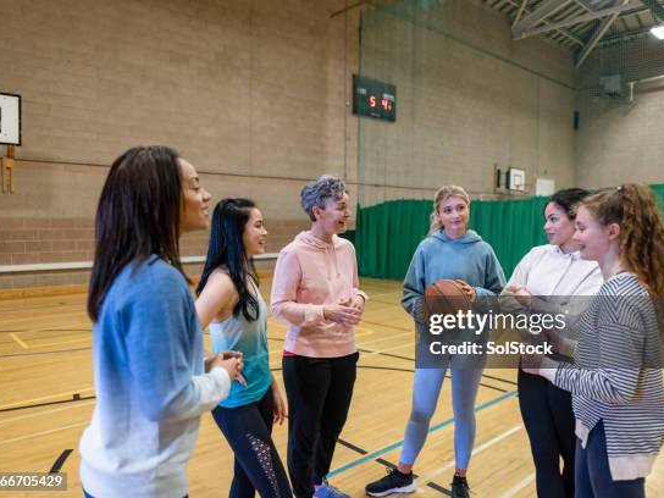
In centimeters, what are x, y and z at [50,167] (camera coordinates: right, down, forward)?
(-449, -130, 814)

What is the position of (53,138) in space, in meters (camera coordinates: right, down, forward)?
(-4.43, -1.76, 8.10)

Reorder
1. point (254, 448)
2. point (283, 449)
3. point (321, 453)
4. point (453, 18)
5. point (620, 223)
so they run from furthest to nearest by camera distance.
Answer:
point (453, 18), point (283, 449), point (321, 453), point (254, 448), point (620, 223)

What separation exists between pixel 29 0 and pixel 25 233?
357cm

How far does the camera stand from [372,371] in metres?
4.63

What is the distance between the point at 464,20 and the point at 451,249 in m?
13.0

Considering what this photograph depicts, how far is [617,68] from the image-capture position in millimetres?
14388

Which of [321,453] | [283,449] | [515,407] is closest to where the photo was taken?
[321,453]

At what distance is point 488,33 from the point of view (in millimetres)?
14113

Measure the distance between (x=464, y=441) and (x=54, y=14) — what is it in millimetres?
8830

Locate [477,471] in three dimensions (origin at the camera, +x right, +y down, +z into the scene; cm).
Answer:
(81, 123, 274)

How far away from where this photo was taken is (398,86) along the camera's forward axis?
39.8 feet

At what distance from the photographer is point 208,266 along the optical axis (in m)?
1.77

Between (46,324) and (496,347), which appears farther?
(46,324)

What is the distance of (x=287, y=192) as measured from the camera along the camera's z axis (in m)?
11.0

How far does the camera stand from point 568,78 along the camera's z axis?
16.4 meters

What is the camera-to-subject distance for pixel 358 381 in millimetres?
4343

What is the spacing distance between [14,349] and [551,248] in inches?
211

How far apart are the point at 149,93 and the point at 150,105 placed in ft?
0.69

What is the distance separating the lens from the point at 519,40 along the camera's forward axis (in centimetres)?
1494

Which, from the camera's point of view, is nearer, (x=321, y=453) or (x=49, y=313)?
(x=321, y=453)

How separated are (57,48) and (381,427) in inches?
313

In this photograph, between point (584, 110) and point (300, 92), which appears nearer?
point (300, 92)
